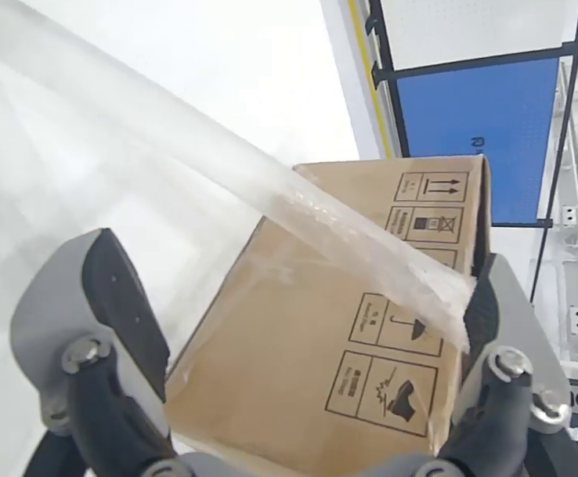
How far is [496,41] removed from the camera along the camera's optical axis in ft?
6.44

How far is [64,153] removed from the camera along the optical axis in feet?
0.57

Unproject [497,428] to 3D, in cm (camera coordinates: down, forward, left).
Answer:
(3.5, 6.7, -3.9)

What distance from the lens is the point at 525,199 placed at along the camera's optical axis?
2683 millimetres

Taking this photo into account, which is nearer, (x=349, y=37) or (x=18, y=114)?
(x=18, y=114)

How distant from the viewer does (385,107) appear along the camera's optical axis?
2.46 m

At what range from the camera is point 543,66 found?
6.487 feet

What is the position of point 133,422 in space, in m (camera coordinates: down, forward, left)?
(0.036, 0.073, 0.031)

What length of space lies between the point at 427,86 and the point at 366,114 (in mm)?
455

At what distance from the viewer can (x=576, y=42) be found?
1822 millimetres

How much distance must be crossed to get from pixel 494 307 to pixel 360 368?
0.10m

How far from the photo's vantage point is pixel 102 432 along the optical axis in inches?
2.70

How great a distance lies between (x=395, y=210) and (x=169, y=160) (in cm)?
15.1

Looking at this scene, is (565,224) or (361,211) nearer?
(361,211)

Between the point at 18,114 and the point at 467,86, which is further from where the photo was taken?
the point at 467,86

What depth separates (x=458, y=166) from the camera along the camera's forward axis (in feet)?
0.88

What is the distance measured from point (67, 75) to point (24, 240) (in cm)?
7.7
